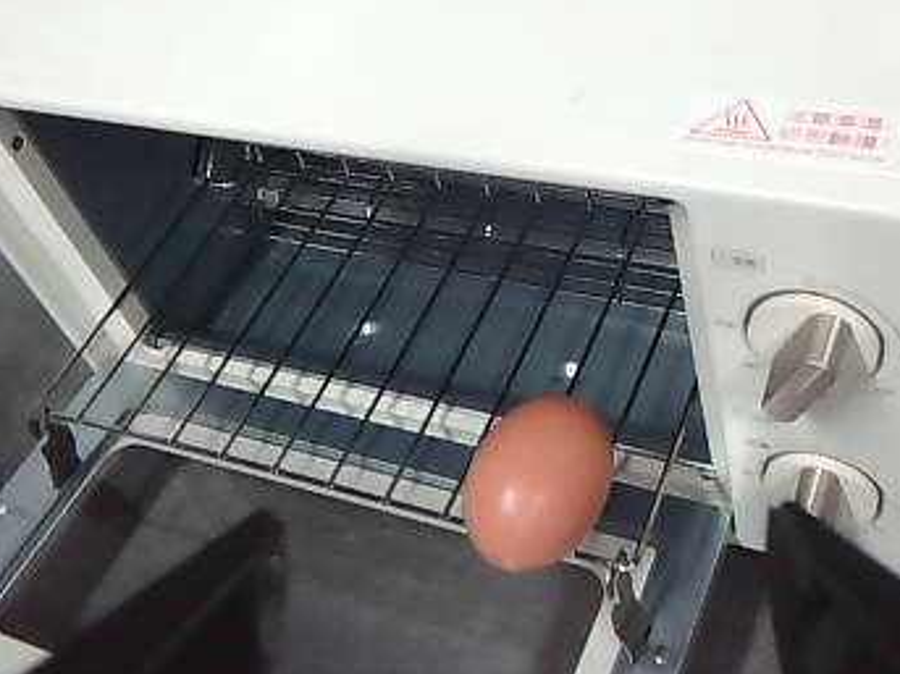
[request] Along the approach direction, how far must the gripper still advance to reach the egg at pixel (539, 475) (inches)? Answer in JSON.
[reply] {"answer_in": 8.6}
